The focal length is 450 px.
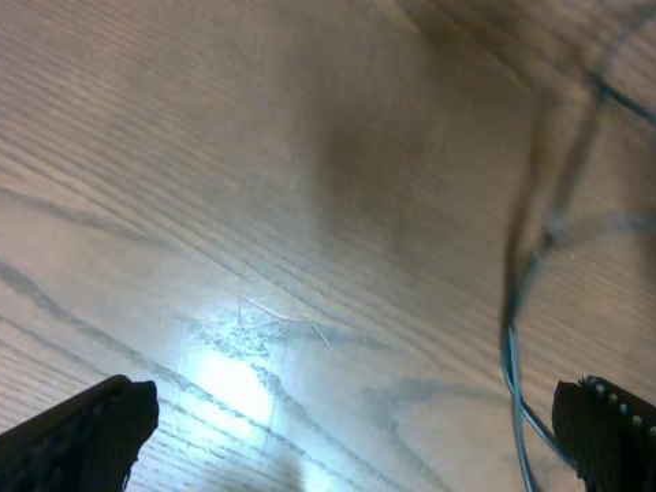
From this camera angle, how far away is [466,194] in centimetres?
26.9

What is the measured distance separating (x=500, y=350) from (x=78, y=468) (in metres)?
0.25

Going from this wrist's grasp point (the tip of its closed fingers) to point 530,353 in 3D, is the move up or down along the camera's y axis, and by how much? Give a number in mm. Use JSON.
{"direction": "down", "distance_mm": 34}

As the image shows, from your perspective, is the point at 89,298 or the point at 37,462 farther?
the point at 89,298

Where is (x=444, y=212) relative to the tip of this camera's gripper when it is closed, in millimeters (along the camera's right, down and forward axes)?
(66, -54, 174)

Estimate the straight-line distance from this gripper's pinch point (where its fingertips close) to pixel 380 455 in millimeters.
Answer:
205

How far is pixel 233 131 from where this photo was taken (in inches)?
10.58

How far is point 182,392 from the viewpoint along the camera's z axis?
0.27 m

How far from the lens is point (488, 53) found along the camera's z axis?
0.873 ft

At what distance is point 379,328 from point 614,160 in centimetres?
18.3

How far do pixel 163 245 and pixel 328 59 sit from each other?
0.488 feet

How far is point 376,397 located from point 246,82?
20.6cm

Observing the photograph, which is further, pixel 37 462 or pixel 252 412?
pixel 252 412

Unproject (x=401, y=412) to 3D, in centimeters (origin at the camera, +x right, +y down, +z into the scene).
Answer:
(4.6, 10.3, 27.3)

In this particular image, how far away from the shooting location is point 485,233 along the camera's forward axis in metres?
0.27

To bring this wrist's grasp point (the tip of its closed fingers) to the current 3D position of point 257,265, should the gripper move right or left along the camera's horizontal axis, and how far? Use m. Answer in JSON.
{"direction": "left", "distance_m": 0.047}

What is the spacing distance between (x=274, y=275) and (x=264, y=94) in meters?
0.11

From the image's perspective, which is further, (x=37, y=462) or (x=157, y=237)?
(x=157, y=237)

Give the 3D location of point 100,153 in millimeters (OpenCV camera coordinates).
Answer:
(-133, -54, 270)

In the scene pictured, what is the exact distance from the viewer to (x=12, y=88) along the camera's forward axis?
0.27 m

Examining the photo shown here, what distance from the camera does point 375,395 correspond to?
0.894 ft

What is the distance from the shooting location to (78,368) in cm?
27.4

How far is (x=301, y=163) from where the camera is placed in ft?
0.88

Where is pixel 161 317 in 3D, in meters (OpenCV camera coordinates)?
(-0.099, 0.043, 0.272)

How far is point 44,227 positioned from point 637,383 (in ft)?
1.25
